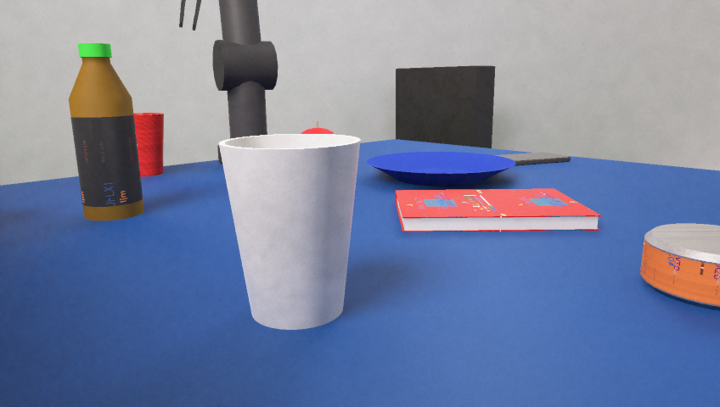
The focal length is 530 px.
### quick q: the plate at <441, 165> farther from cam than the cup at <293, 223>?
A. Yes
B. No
A. Yes

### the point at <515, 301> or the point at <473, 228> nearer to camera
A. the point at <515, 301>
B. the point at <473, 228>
A. the point at <515, 301>

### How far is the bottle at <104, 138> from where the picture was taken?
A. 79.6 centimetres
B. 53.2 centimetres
B. 53.2 centimetres

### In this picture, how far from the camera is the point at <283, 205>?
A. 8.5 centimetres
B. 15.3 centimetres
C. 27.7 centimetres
C. 27.7 centimetres

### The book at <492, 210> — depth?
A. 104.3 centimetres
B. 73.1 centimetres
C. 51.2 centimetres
C. 51.2 centimetres

